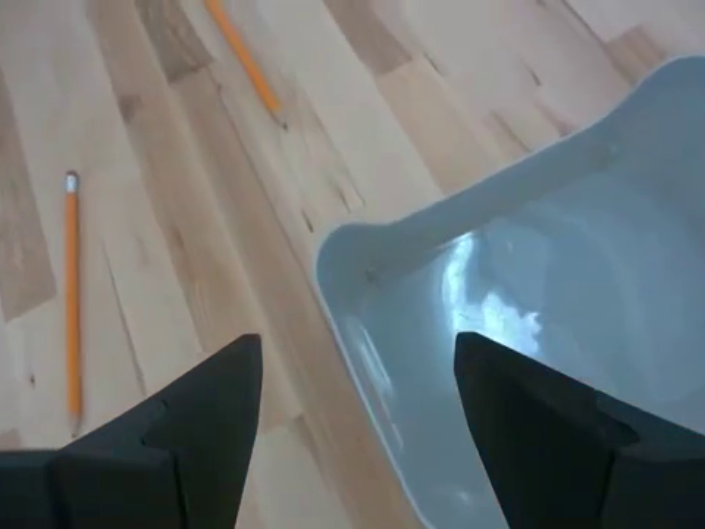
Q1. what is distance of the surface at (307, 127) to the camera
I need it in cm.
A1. 32 cm

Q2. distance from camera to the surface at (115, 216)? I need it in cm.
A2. 33 cm

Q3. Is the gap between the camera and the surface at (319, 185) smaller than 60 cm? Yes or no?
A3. yes

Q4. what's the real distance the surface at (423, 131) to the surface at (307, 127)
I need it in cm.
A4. 8 cm

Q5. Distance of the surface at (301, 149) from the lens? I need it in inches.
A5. 13 in

